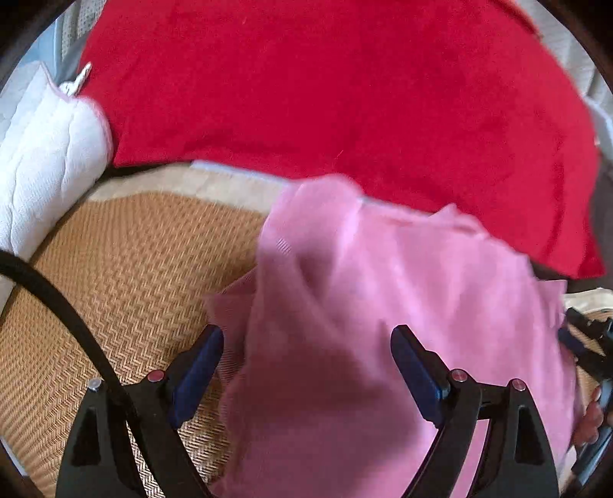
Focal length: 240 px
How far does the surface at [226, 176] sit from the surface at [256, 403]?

Approximately 9.6 in.

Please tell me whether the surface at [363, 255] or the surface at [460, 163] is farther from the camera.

The surface at [460, 163].

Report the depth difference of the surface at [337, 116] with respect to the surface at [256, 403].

Approximately 6.4 in.

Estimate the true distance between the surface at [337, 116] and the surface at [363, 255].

Approximately 8.6 in.

